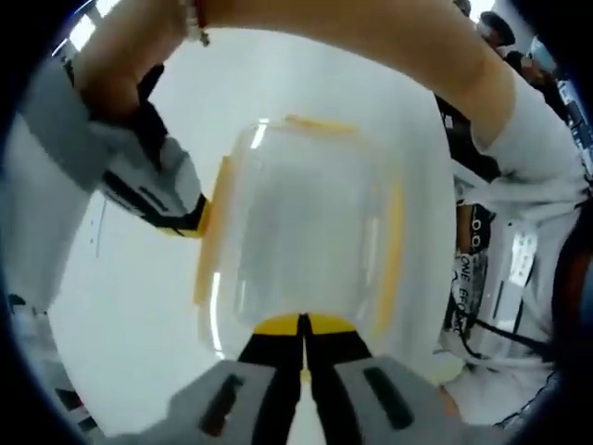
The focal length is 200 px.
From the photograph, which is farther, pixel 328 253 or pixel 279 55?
pixel 279 55

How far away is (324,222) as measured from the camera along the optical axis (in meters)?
0.21

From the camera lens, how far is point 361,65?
0.854ft

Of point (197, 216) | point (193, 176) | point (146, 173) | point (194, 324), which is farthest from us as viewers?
point (194, 324)

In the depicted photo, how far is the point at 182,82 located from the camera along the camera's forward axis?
0.842 ft

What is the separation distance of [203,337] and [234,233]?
0.14 metres

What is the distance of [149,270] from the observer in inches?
7.93

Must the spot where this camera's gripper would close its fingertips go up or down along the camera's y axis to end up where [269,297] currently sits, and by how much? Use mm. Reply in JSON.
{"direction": "down", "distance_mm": 31}

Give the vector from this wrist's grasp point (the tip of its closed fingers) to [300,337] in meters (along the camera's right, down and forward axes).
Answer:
(0.003, 0.004, -0.044)

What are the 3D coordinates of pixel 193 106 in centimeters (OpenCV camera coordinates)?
(-17.6, -19.0, 24.3)

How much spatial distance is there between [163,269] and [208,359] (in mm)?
130

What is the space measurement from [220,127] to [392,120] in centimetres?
24.8

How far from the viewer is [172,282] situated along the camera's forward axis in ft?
0.66

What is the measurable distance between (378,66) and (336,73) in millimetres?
102

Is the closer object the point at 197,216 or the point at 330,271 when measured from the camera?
the point at 197,216

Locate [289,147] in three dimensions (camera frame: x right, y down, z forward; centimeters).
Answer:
(-1.4, -9.1, 22.7)

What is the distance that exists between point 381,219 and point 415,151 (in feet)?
0.40

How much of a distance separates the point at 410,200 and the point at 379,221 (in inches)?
2.11

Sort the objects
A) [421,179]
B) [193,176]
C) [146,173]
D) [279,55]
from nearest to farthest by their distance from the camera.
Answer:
[146,173]
[193,176]
[421,179]
[279,55]

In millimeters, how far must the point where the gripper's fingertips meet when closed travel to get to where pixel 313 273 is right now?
82

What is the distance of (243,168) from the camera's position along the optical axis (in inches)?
8.80

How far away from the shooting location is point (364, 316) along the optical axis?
0.20m

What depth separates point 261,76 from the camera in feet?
0.83

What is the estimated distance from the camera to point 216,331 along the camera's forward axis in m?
0.19

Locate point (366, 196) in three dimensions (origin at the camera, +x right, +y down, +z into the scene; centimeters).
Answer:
(7.7, -3.0, 21.9)

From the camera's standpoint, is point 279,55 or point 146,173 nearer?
point 146,173

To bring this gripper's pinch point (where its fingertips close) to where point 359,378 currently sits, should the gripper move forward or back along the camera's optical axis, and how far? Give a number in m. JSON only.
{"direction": "back", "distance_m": 0.081}
